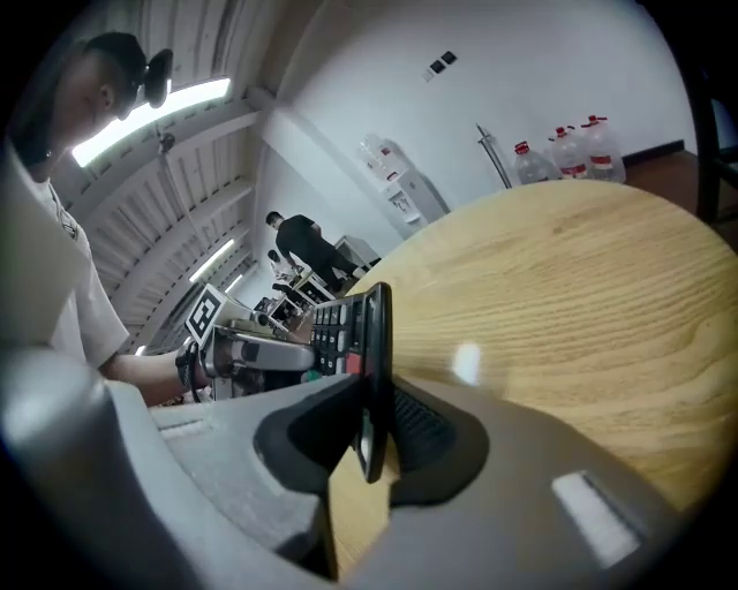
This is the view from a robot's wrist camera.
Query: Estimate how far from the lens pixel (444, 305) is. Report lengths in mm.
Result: 196 mm
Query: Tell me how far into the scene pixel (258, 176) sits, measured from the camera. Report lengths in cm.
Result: 220 cm
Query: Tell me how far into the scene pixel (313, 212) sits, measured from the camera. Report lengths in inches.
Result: 96 in
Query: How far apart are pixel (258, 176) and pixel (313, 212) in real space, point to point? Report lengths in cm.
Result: 116 cm
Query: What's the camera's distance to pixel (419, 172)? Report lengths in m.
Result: 1.41 m
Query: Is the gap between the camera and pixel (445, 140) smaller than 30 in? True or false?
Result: False
